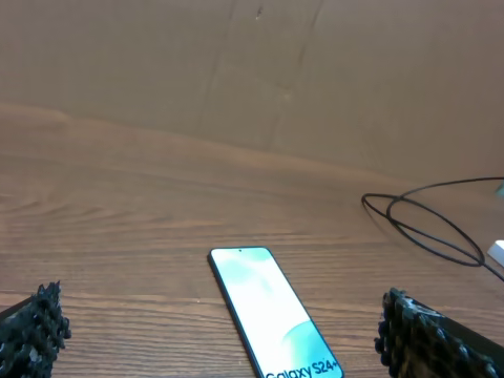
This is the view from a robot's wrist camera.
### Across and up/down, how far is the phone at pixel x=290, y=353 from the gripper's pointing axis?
5.6 cm to the right; 17.7 cm down

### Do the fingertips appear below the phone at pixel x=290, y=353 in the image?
no

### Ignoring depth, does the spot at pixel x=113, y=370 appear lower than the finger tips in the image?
yes

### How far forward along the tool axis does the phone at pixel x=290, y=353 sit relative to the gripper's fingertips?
approximately 12.5 cm

